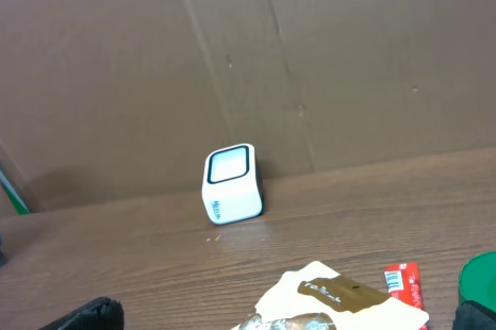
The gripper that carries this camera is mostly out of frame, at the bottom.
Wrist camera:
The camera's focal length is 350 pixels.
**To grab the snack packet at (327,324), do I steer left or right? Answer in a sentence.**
To line up with the snack packet at (327,324), the gripper must shift right.

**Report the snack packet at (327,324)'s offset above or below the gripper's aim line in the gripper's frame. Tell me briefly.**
Shift 14.9 centimetres down.

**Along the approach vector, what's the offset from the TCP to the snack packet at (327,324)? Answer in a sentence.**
Along where the gripper points, the separation between its tips and the snack packet at (327,324) is 14.2 centimetres.

